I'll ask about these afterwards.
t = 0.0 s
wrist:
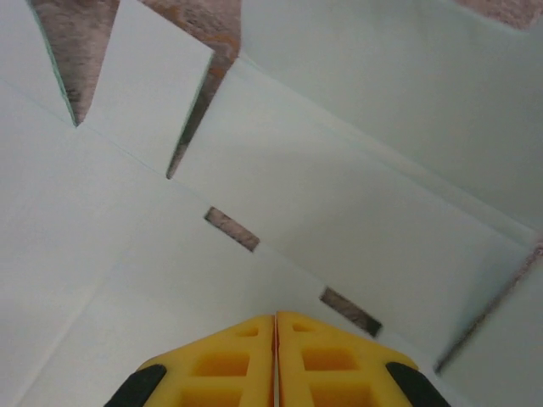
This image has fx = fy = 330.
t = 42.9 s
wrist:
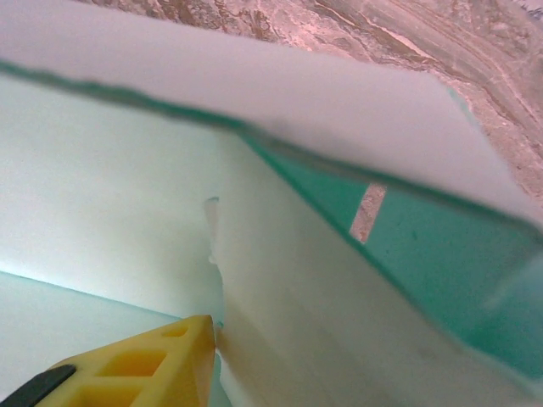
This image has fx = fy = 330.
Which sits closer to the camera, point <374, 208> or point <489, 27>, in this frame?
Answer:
Point <374, 208>.
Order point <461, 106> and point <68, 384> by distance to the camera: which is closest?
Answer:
Point <68, 384>.
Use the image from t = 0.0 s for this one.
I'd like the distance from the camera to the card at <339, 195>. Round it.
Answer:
4 inches.
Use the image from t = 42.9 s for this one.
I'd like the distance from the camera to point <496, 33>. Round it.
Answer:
12 inches.
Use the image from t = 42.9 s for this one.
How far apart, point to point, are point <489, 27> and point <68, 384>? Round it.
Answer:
16 inches.
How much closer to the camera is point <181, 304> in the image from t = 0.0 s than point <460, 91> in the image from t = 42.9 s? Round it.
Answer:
7 inches.
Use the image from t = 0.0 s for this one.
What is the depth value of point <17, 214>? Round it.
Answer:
5 inches.
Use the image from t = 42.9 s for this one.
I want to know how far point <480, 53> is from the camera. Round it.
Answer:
12 inches.
